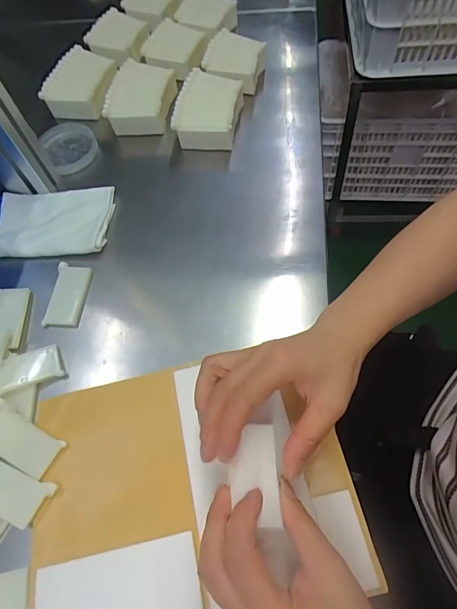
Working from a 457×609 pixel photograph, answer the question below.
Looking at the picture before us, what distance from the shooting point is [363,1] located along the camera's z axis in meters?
0.750

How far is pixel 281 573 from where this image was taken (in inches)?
12.06

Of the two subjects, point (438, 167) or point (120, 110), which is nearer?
point (120, 110)

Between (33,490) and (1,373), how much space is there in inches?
4.70

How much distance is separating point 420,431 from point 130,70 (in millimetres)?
624

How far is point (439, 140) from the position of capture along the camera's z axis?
0.988 m

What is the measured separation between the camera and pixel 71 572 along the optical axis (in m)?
0.329

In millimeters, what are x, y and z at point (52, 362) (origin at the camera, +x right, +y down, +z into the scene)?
(-184, 60, 415)

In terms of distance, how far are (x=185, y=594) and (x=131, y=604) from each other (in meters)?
0.043

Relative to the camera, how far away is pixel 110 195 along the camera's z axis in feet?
1.675

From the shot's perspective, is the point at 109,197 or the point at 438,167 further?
the point at 438,167

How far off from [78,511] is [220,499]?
152 millimetres

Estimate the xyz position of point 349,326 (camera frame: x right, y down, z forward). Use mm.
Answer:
(101, 19, 329)

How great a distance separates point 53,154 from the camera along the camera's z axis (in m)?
0.574

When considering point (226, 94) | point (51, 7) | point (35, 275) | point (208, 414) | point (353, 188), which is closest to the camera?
point (208, 414)

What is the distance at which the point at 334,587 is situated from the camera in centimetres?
25.0

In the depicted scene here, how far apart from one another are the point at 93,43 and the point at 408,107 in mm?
774

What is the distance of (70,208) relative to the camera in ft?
1.623

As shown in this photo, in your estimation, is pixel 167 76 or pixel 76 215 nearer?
pixel 76 215

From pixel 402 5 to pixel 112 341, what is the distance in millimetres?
755

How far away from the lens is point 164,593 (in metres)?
0.318

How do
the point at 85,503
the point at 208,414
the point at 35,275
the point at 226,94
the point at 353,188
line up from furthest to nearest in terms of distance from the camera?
1. the point at 353,188
2. the point at 226,94
3. the point at 35,275
4. the point at 85,503
5. the point at 208,414

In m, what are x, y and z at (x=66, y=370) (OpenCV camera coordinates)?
(-0.170, 0.069, 0.418)
